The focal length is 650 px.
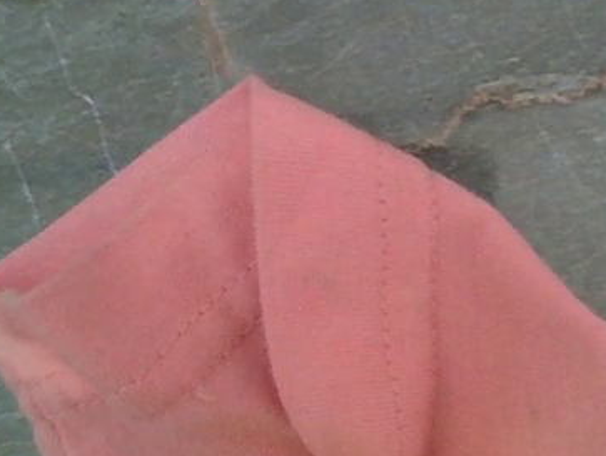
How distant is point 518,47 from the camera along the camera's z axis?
90mm

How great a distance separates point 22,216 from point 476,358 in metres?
0.068

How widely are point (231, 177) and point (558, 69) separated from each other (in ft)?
0.159

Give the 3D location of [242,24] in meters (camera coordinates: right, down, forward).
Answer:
(-0.008, -0.028, 0.095)

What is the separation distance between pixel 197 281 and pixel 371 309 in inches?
0.98

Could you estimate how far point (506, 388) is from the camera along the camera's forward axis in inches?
3.49

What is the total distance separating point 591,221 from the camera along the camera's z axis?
8.9 cm

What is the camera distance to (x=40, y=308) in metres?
0.096

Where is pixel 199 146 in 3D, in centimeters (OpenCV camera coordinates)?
(-1.4, -1.1, 9.5)

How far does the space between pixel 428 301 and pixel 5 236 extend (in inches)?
2.43

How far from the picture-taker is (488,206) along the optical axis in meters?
0.090

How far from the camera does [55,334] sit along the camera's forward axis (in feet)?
0.316

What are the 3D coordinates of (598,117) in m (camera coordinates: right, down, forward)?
(0.042, -0.016, 0.089)

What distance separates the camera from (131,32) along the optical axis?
98 mm

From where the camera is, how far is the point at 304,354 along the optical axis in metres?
0.091

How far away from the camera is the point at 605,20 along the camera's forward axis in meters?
0.089

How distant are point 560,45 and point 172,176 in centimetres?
5.7
